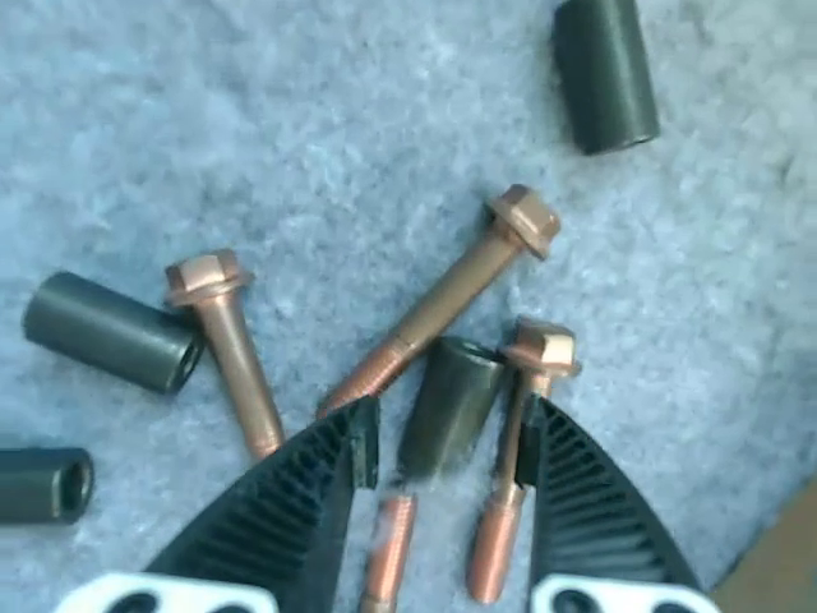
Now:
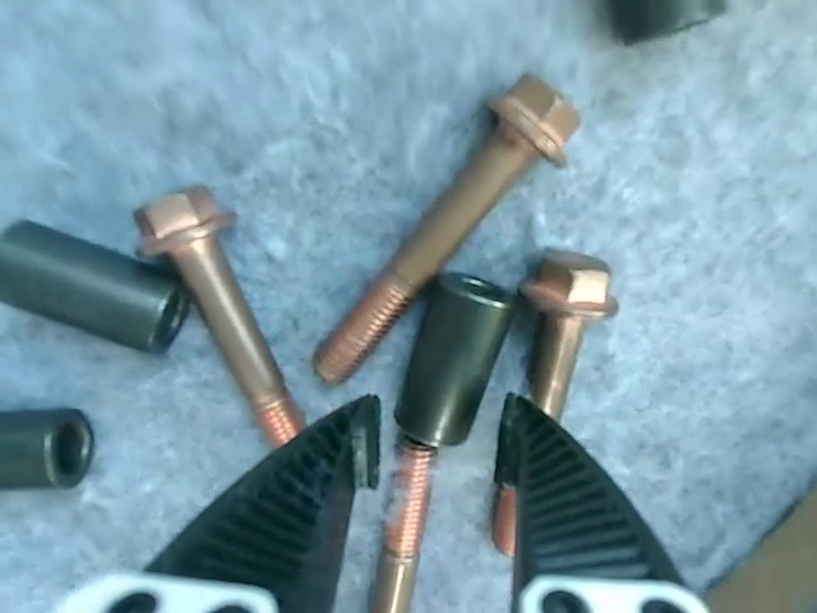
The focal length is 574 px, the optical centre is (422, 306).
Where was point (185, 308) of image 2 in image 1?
[198, 356]
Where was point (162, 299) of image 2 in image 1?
[183, 345]
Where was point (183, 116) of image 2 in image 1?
[218, 191]
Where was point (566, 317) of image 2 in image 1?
[539, 375]
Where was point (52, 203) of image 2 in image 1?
[90, 258]
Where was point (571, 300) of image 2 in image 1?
[544, 361]
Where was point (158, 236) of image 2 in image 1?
[188, 290]
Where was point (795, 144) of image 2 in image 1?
[721, 242]
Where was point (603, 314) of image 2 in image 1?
[569, 374]
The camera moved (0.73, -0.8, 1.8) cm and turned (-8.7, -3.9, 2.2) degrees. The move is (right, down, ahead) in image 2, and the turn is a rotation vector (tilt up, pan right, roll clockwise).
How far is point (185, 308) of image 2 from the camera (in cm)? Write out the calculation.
Match in image 1: (198, 356)
Lens distortion: small
Corrected for the turn = (198, 356) rotated by (8.7, 3.9, -2.2) degrees = (243, 276)
Parallax in x = 243 − 185 = 58 px
Pixels from centre = 243 − 422 = -179 px
Depth = (focal length × move right − pixels from centre × move ahead) / parallax = (574 × 0.73 − (-179) × 1.8) / 58 = (419.02 − (-322.2)) / 58 = 741.22 / 58 = 12.8 cm
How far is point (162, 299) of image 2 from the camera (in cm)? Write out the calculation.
Match in image 1: (183, 345)
Lens distortion: small
Corrected for the turn = (183, 345) rotated by (8.7, 3.9, -2.2) degrees = (228, 266)
Parallax in x = 228 − 162 = 66 px
Pixels from centre = 228 − 422 = -194 px
Depth = (focal length × move right − pixels from centre × move ahead) / parallax = (574 × 0.73 − (-194) × 1.8) / 66 = (419.02 − (-349.2)) / 66 = 768.22 / 66 = 11.6 cm
